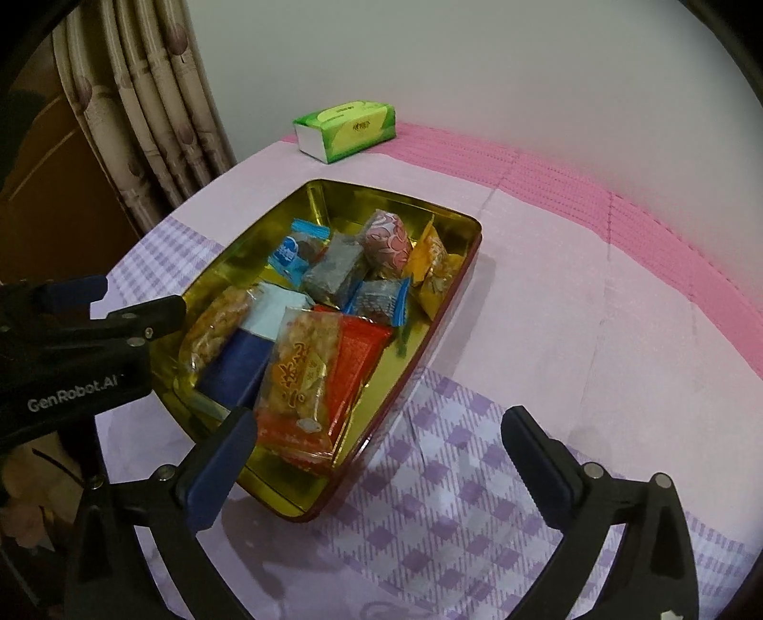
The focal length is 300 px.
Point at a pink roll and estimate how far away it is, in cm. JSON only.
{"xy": [386, 239], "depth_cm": 20.9}
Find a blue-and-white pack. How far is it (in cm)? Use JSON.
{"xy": [252, 344], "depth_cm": 20.1}
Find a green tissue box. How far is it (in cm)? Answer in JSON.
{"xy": [345, 129], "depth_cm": 34.9}
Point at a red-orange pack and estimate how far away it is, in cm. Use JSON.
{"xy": [304, 377], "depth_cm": 16.8}
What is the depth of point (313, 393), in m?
0.16
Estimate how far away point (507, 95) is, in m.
0.31
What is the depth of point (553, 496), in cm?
6.3
